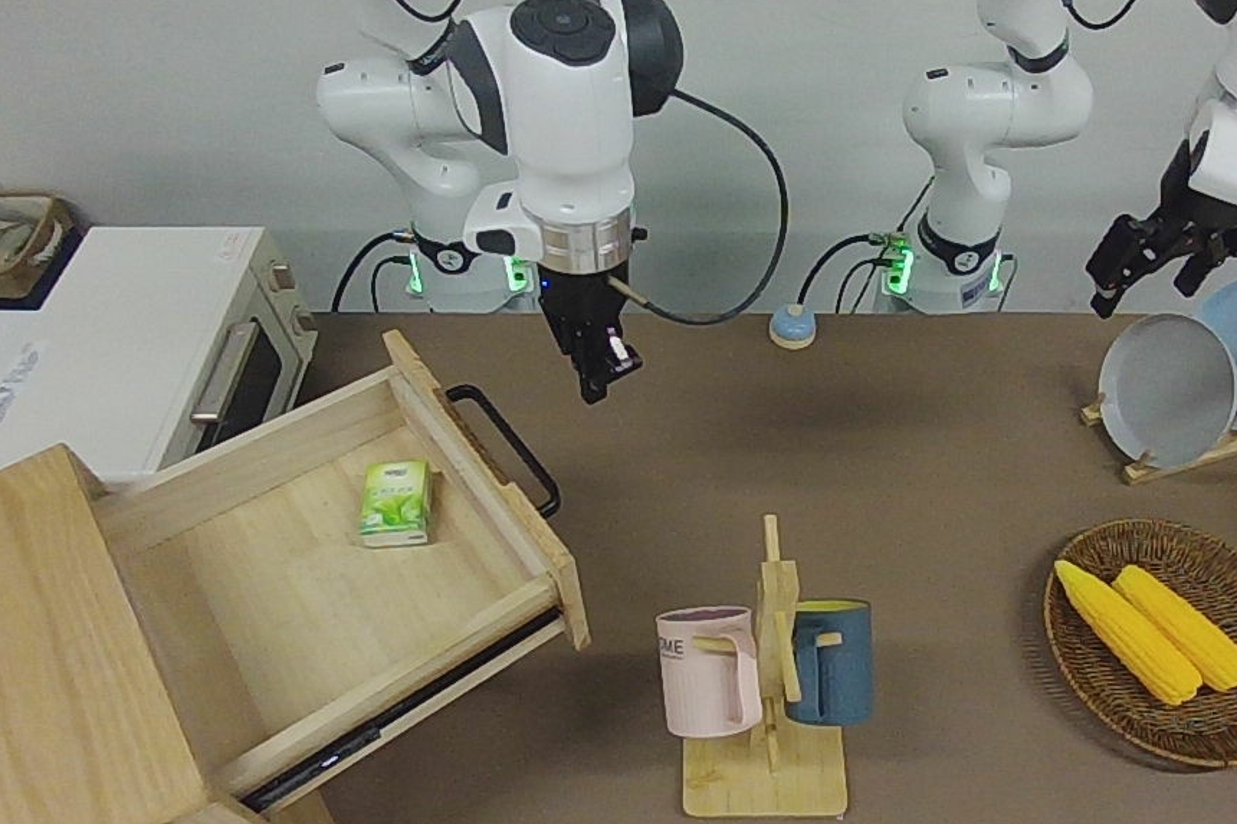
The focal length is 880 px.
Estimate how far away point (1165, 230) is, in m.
0.705
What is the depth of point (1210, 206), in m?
0.671
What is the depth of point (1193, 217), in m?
0.685
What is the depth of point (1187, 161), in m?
0.668
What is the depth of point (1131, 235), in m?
0.700
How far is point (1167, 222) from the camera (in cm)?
70.2
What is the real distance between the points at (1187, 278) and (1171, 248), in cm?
9.6
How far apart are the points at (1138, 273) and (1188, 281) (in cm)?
9.5
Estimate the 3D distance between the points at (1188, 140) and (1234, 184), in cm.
9.4
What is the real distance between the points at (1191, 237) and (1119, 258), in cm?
6.0
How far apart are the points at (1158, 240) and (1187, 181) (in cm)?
5.2
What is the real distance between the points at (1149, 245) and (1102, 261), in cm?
4.0
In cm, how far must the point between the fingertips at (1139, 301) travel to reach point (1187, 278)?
4.6
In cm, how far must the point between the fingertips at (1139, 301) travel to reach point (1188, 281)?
4.7
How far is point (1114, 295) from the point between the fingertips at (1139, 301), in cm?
5.8
